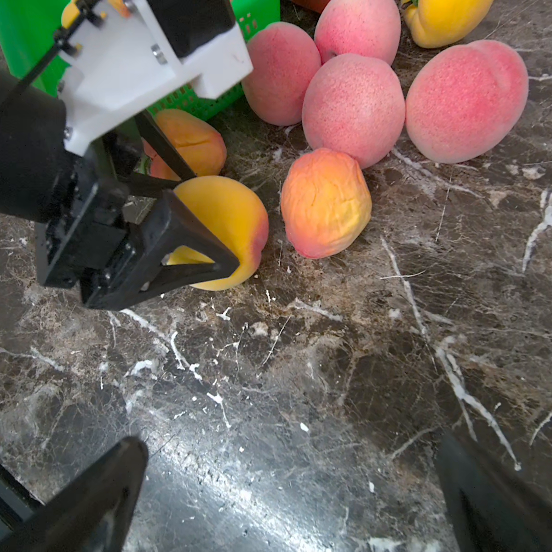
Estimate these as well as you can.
What lateral and vertical jog brings the TCP onto the line toward the orange-red peach located at (325, 194)? Give it in millimetres.
Answer:
19 millimeters to the right / 39 millimeters up
Project the fingertip-to-orange-red peach located at (325, 194) vector onto the approach axis: how long is it? Give it in millimetres.
Answer:
149 millimeters
